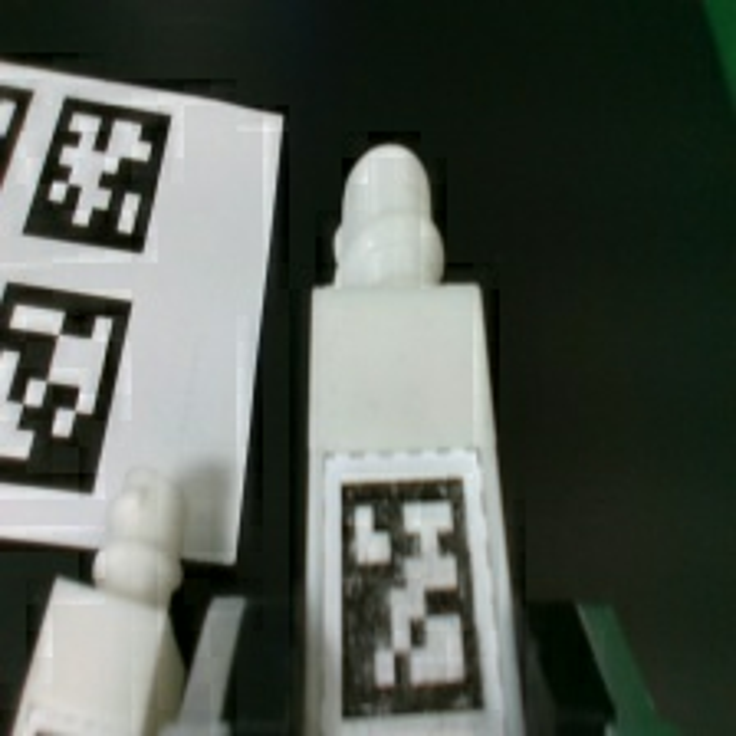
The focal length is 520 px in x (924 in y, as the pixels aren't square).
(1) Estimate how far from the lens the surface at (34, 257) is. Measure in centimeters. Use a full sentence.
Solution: The surface at (34, 257) has a depth from the camera of 20.8 centimeters.
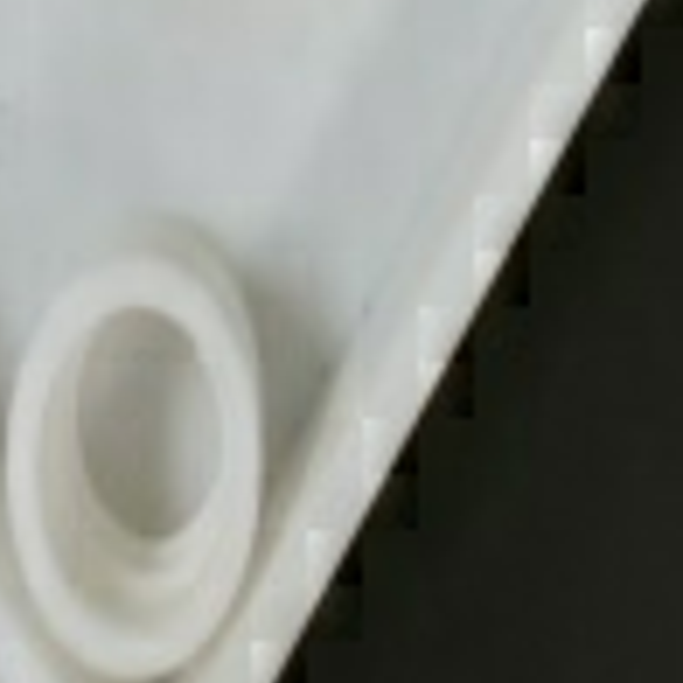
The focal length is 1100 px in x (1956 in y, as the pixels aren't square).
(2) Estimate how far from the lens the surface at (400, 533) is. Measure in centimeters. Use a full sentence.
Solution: The surface at (400, 533) has a depth from the camera of 18.4 centimeters.
